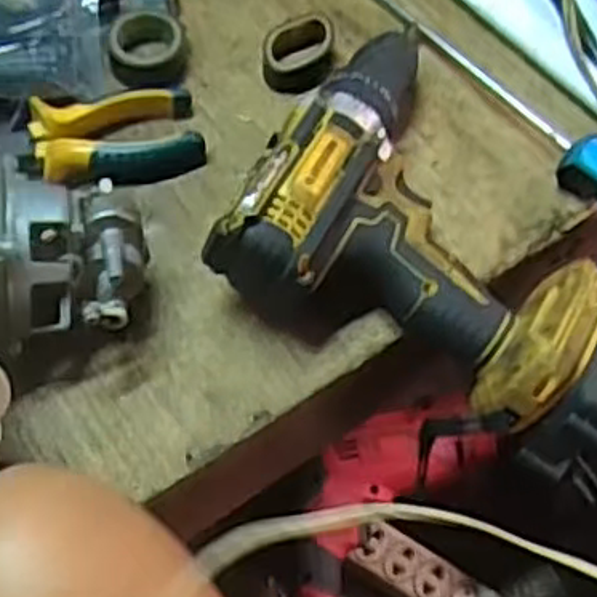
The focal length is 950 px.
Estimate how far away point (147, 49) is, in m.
0.558
